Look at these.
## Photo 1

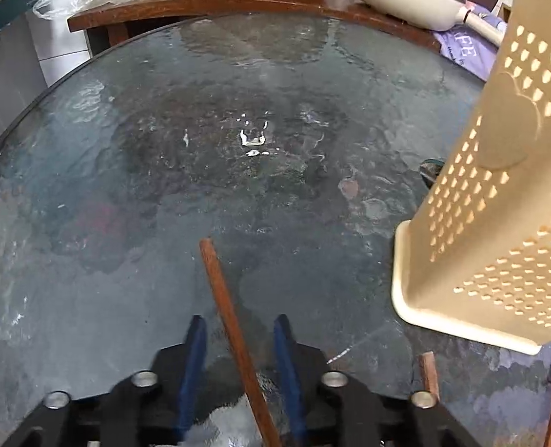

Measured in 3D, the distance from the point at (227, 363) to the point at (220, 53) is thirty centimetres.
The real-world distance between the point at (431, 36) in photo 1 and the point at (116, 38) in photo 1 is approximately sixty-nine centimetres.
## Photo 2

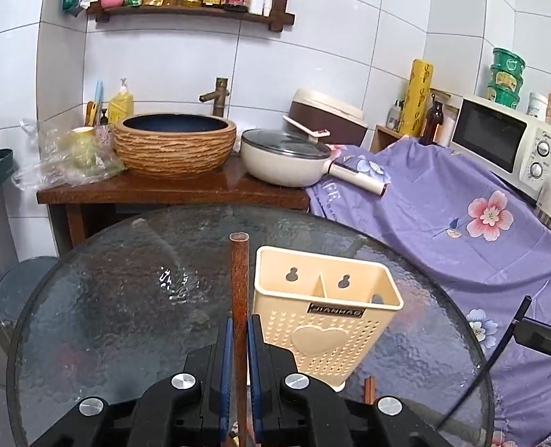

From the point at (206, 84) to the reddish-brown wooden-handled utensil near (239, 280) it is one hundred thirteen centimetres.
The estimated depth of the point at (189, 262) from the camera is fifty-one centimetres.
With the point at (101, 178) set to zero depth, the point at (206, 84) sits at thirty-two centimetres.
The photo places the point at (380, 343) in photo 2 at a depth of forty-two centimetres.
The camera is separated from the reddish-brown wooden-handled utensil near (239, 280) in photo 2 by eleven centimetres.
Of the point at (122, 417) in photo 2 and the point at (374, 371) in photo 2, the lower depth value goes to the point at (122, 417) in photo 2.
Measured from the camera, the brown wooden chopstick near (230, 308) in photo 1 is thirteen centimetres away.
